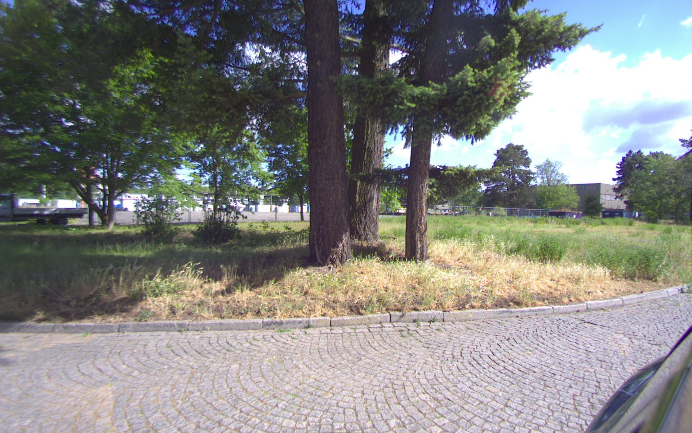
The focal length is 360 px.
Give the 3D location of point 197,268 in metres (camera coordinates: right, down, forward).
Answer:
(-2.62, 0.98, 6.50)

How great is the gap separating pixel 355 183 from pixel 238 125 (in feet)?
15.3

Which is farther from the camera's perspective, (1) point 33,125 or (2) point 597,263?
(1) point 33,125

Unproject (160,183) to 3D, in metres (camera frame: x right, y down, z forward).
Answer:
(-10.31, -1.61, 20.43)

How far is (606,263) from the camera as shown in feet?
26.7

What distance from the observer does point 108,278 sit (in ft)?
19.8

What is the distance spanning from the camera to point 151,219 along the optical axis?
14.3 metres

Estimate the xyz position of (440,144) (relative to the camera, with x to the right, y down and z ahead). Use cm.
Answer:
(218, -145, 788)

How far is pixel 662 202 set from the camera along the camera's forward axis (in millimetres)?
49995

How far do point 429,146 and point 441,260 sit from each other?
7.83 ft

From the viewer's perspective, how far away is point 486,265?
7691 millimetres

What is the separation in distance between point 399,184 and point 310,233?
282 cm

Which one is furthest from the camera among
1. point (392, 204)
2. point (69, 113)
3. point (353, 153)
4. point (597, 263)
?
point (69, 113)

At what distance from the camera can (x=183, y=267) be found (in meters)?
6.18

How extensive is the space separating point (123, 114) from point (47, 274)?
3494 mm

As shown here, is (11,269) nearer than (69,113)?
Yes

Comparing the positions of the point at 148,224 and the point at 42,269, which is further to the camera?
the point at 148,224

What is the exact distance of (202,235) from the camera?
480 inches

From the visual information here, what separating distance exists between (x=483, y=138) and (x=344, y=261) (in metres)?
4.34

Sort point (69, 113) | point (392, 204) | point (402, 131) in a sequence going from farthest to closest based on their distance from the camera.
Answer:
point (69, 113), point (392, 204), point (402, 131)

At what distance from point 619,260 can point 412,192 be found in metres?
4.94

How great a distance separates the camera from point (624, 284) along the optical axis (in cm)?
708

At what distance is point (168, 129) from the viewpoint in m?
6.22
